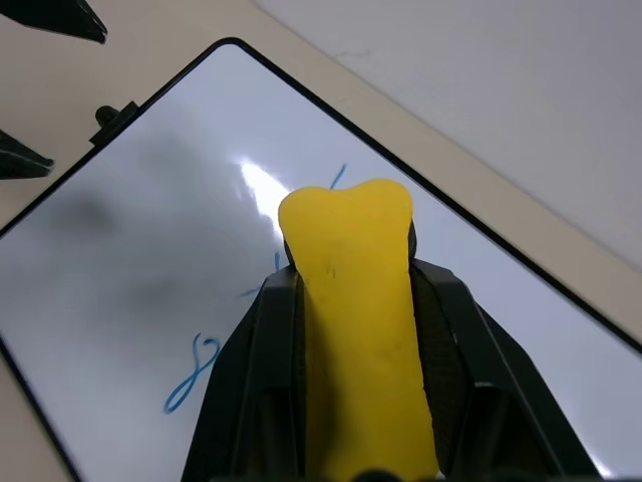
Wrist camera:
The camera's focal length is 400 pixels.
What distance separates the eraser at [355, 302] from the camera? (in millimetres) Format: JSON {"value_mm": 86}
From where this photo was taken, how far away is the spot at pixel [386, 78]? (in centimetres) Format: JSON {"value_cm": 22.1}
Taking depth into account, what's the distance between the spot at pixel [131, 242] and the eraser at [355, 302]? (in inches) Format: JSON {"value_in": 5.9}
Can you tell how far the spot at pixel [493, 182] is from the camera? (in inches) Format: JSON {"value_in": 7.7}
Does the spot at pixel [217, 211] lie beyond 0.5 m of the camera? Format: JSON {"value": false}
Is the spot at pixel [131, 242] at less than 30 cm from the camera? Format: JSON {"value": true}
